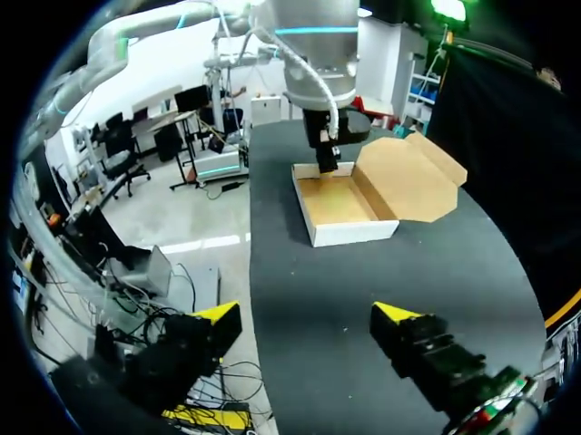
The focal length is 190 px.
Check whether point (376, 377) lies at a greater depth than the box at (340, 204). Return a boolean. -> false
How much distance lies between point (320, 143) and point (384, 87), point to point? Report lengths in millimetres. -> 3853 millimetres
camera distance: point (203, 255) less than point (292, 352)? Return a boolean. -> false
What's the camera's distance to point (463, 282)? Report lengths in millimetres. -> 244 millimetres
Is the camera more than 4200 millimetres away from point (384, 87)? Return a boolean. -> false
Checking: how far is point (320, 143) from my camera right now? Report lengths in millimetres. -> 288 millimetres
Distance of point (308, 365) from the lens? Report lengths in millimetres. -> 173 millimetres
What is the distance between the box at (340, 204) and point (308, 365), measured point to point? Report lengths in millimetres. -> 280 millimetres
